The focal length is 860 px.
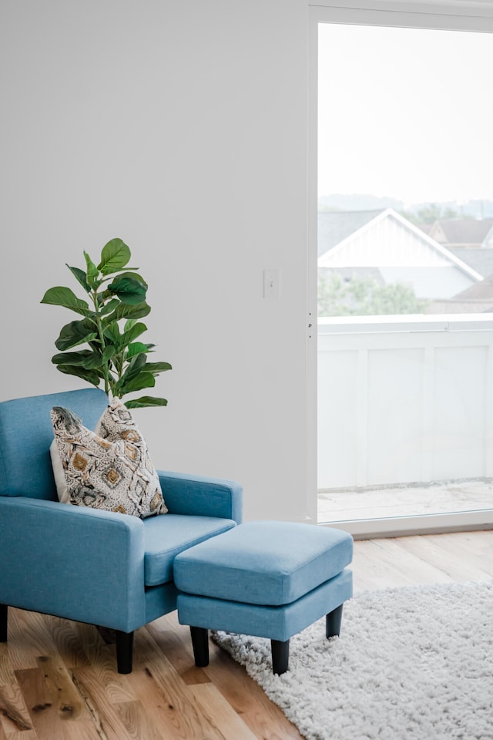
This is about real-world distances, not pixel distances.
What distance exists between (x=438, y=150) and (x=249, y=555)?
252 centimetres

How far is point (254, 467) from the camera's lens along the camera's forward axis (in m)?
4.07

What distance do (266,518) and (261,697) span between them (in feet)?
5.12

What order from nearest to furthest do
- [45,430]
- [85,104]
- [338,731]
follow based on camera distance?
[338,731] → [45,430] → [85,104]

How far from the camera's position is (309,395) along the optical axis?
4160 millimetres

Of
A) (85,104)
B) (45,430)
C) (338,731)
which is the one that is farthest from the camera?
(85,104)

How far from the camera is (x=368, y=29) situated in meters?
4.15

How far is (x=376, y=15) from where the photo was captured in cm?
411

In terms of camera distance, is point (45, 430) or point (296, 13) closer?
point (45, 430)

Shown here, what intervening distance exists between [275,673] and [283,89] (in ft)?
8.48

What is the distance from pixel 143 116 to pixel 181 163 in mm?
263

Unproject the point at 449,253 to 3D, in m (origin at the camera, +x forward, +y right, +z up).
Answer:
(4.33, 1.02, 0.58)

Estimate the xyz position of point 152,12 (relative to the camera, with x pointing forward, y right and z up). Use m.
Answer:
(3.78, -0.42, 1.57)

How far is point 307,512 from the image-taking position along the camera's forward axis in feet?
13.7

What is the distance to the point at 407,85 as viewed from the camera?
4215mm

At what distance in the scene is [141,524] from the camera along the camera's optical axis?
8.92 feet

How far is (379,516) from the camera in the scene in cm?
434

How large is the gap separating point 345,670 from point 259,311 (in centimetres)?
181

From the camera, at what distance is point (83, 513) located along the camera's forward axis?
275cm

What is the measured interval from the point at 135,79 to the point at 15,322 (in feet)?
3.92

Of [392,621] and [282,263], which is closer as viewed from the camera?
[392,621]

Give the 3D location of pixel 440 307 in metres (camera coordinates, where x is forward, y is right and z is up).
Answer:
(4.34, 0.98, 0.31)

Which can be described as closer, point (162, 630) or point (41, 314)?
point (162, 630)
